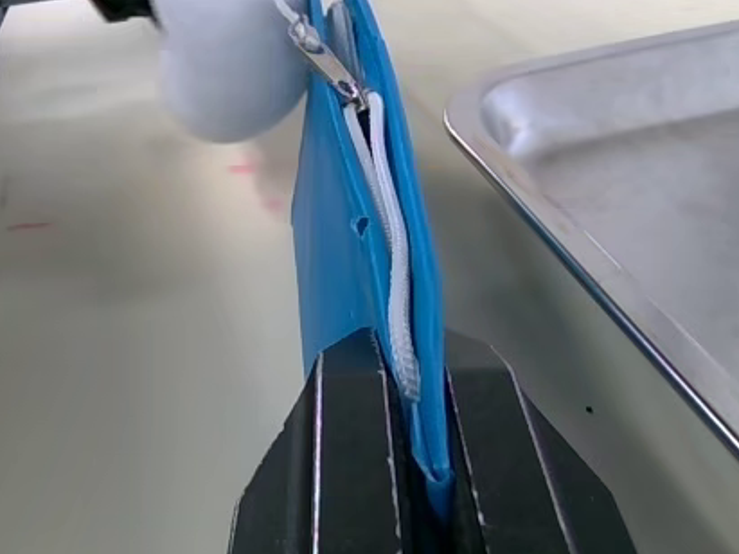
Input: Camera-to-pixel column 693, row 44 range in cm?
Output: Approximately 28.1 cm.
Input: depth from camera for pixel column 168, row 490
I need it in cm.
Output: Pixel column 168, row 490 sits about 15.8 cm away.
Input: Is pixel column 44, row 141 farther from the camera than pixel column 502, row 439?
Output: Yep.
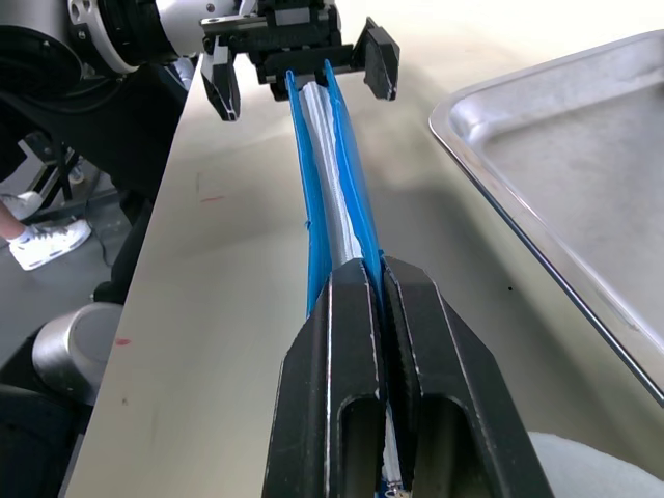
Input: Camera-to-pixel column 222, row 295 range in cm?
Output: Approximately 21.4 cm.
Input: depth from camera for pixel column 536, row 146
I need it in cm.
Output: Pixel column 536, row 146 sits about 24.3 cm away.
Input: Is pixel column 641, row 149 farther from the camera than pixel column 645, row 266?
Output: Yep.
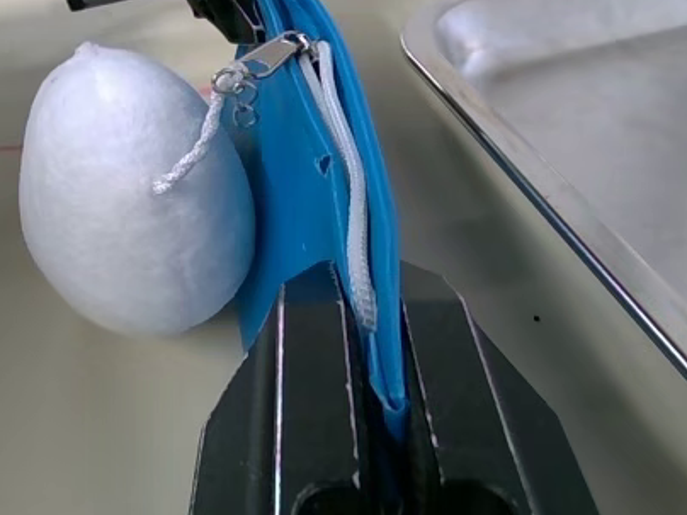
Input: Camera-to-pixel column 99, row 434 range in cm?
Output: Approximately 15.5 cm.
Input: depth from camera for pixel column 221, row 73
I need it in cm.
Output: Pixel column 221, row 73 sits about 12.0 cm away.
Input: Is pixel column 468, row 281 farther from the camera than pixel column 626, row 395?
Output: Yep.
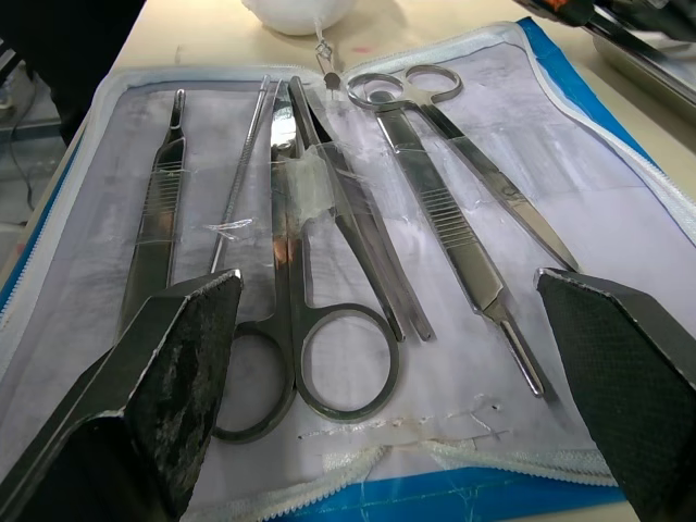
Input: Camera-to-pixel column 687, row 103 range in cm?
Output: Approximately 14.4 cm.
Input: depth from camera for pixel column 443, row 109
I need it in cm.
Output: Pixel column 443, row 109 sits about 15.5 cm away.
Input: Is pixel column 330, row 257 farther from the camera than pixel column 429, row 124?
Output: Nope.
